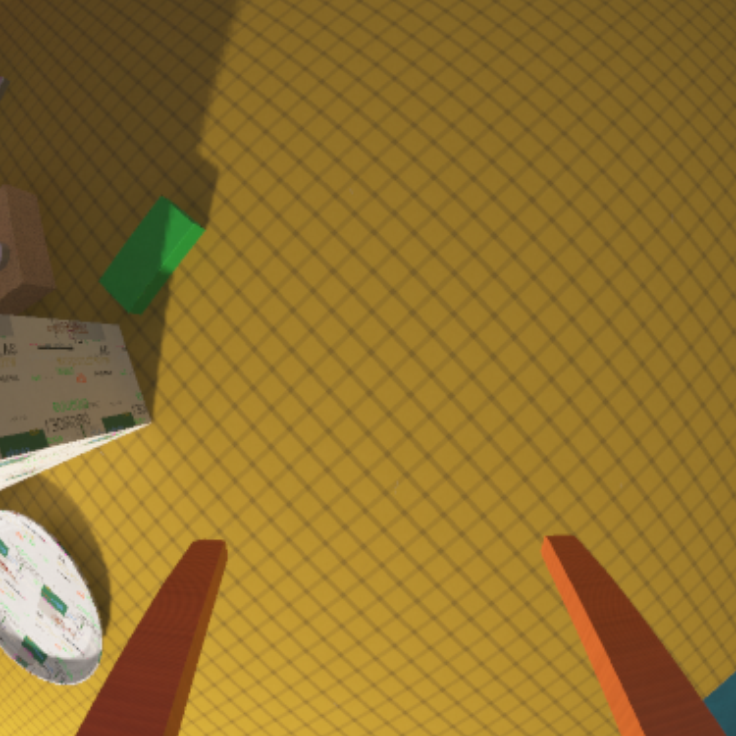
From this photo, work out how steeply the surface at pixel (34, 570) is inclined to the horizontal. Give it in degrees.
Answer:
0
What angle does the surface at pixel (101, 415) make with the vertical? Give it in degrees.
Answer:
0
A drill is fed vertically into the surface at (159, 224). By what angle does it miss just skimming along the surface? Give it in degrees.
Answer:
90
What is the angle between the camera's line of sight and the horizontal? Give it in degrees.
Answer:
84
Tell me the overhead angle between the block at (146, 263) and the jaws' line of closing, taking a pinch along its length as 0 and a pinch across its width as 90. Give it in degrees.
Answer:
49
